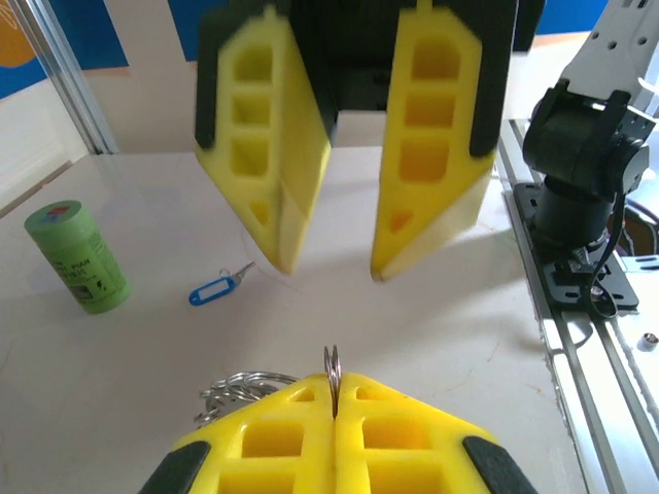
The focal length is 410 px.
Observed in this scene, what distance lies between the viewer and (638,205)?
424 millimetres

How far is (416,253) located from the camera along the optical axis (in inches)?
3.94

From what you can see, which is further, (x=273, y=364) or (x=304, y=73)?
(x=273, y=364)

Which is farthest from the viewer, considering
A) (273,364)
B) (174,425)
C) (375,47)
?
(273,364)

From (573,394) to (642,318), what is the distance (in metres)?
0.104

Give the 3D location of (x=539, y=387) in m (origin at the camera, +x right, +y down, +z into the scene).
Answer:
(0.154, 0.104, 0.295)

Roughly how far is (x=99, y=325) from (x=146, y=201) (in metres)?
0.238

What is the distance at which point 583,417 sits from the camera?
27.5cm

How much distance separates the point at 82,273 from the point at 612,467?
0.443 metres

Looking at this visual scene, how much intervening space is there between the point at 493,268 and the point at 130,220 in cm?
45.9

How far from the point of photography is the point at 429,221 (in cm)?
9.3

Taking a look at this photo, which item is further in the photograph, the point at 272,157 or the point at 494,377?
the point at 494,377

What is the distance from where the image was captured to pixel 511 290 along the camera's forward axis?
1.217 feet

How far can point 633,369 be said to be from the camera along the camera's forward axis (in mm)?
298

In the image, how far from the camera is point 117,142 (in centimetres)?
81.2

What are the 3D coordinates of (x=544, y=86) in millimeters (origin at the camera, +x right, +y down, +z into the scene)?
(329, -245, 617)

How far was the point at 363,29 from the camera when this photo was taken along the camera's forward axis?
12.3cm
